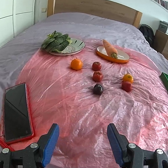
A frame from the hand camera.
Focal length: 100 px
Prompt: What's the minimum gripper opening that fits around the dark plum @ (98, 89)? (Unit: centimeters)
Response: 2.7

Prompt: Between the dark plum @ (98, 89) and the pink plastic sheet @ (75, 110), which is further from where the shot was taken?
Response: dark plum

